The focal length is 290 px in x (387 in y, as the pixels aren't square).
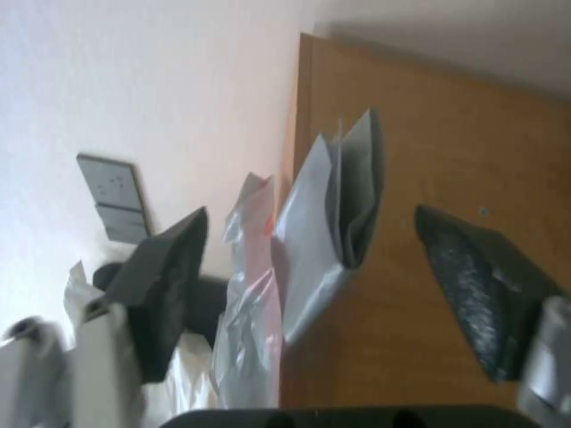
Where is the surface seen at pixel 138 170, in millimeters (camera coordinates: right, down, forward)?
(-249, -54, 485)

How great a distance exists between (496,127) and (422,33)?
11.2 cm

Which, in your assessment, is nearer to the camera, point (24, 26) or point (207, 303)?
point (24, 26)

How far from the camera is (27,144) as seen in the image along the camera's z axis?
456 millimetres

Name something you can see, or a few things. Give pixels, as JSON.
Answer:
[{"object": "bag", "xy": [338, 202]}]

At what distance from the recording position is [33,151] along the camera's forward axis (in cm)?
46.7

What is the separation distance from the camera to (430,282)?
0.191m

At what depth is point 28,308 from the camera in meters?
0.838

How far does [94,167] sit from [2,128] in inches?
4.99

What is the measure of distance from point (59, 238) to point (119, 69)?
1.344ft

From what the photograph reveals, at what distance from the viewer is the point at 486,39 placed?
325 mm

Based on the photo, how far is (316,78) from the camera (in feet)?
0.924

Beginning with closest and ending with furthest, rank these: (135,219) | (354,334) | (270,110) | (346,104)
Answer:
(354,334) → (346,104) → (270,110) → (135,219)

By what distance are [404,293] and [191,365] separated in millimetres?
530

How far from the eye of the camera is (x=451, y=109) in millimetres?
294

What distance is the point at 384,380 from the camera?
158 millimetres

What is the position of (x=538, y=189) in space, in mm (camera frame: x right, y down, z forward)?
(228, -16, 258)
